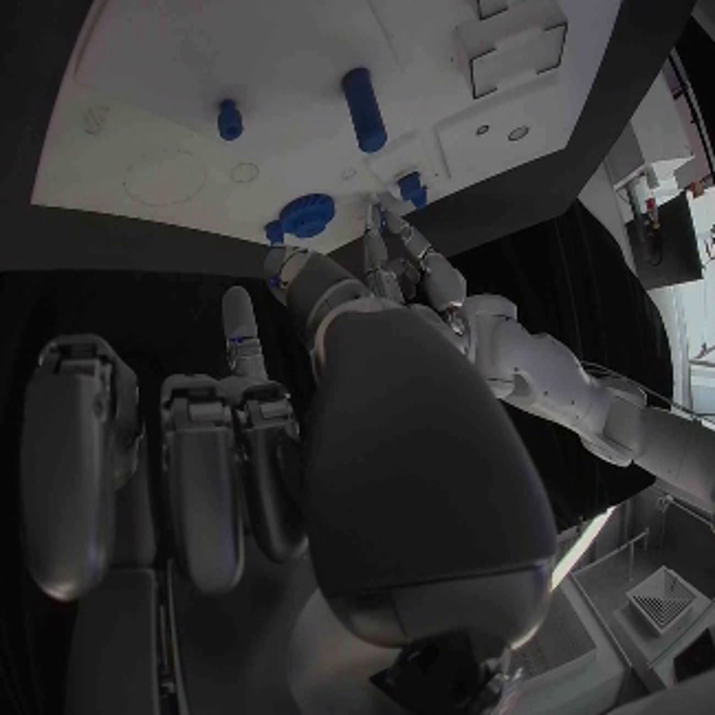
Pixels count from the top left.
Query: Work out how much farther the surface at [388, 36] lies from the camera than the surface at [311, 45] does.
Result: 0.8 in
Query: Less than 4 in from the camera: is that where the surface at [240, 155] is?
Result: no
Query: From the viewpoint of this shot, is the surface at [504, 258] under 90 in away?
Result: yes
